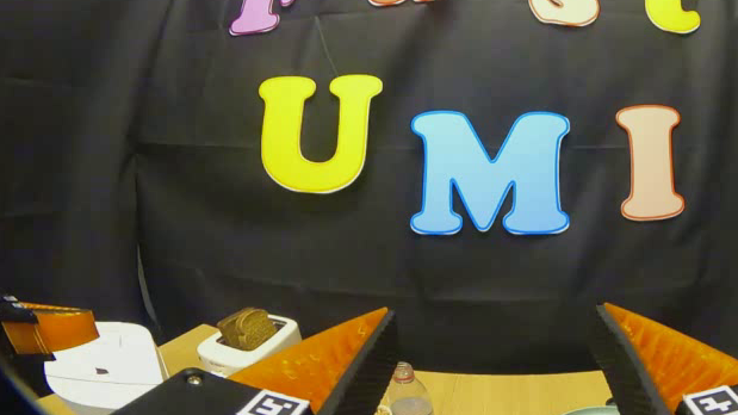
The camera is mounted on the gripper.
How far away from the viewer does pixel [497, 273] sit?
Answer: 803 mm
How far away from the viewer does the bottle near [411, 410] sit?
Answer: 480 mm
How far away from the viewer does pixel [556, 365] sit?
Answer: 761 mm
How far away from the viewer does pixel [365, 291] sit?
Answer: 898 mm
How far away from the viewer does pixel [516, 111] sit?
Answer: 785 mm
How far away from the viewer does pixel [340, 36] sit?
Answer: 902 mm
